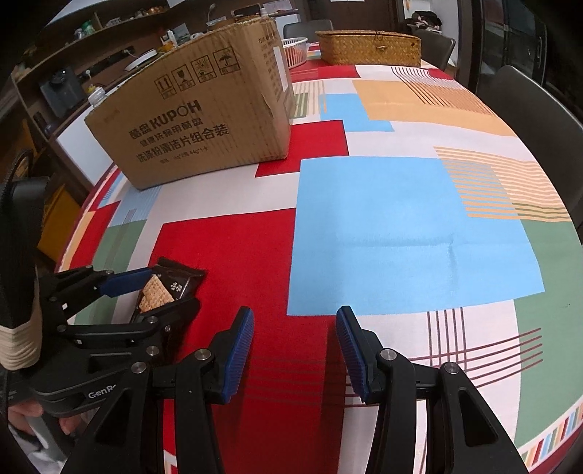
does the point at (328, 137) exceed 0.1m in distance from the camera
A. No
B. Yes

B

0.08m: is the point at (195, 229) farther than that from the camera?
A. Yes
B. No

A

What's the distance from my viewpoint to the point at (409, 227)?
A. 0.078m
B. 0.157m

B

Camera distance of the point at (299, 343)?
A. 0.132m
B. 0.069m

A

